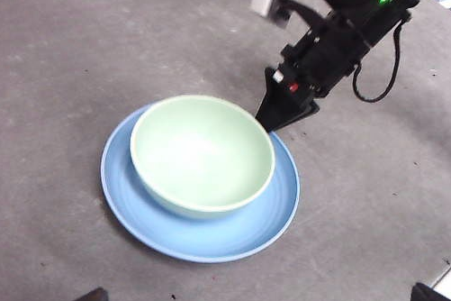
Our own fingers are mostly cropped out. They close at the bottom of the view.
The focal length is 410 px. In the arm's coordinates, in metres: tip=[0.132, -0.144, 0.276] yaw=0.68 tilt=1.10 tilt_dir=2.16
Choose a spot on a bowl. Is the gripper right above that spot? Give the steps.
Bowl: pixel (202, 154)
Where the gripper would land: below the picture
Gap right in the picture: about -0.032 m
Gap up in the picture: about 0.288 m
Picture right, in the arm's axes = (cos(yaw), sin(yaw)) = (cos(0.68), sin(0.68)) = (0.778, 0.629)
Picture up, in the arm's axes = (-sin(yaw), cos(yaw)) = (-0.629, 0.778)
Move = gap right * picture right + gap up * picture up = -0.032 * (0.778, 0.629) + 0.288 * (-0.629, 0.778) = (-0.206, 0.204) m
New position = tip + move = (0.132, -0.144) + (-0.206, 0.204) = (-0.074, 0.060) m
Distance to move = sqrt((-0.206)^2 + 0.204^2) = 0.290 m
Lined up (within 0.02 m)? 0.290 >= 0.02, so no
